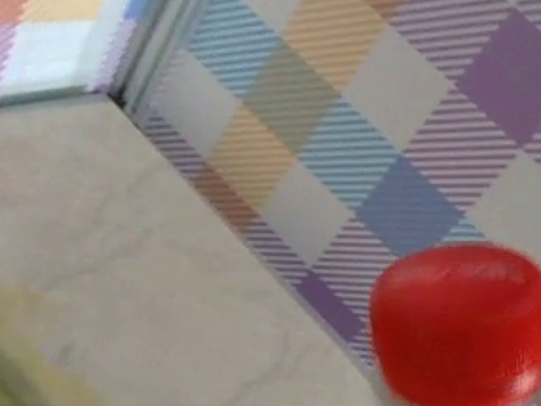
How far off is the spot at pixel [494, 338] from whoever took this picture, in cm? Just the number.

10.7

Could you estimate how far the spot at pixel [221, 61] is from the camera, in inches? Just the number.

33.1

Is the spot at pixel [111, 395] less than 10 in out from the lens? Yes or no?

no

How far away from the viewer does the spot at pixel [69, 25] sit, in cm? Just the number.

77.4

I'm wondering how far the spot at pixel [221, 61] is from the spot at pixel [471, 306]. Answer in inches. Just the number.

29.6

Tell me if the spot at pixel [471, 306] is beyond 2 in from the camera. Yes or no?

yes

